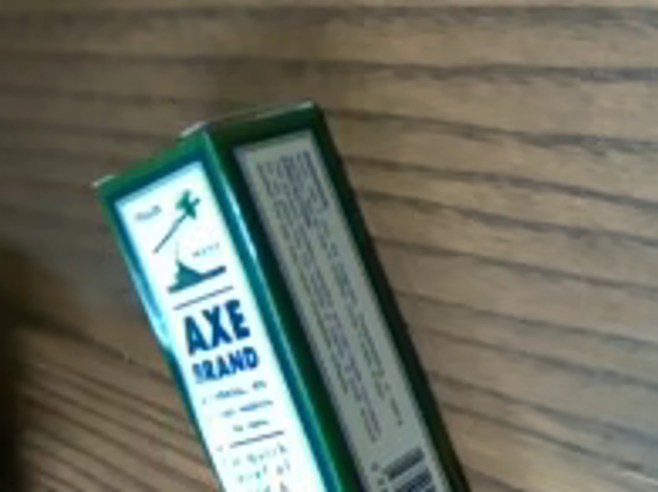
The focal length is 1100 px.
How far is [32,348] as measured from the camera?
27.0 centimetres

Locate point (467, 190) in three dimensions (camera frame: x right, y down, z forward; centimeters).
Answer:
(2.3, -0.9, 17.8)

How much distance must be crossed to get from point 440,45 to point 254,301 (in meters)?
0.050

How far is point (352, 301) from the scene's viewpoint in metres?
0.188

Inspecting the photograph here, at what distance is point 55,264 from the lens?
256mm

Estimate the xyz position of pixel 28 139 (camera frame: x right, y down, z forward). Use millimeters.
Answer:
(-61, -23, 250)

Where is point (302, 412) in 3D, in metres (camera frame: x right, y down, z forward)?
(-0.003, 0.026, 0.177)

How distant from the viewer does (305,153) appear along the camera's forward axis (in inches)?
7.43

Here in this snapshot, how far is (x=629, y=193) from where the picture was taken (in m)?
0.159

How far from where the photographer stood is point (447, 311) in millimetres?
187

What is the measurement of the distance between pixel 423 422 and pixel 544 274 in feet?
0.121

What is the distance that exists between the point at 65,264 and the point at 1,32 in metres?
0.050

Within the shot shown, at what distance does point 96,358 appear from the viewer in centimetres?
25.5

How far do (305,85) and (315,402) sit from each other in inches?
2.18

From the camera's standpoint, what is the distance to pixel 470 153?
0.576 feet

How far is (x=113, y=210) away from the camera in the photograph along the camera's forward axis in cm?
19.6
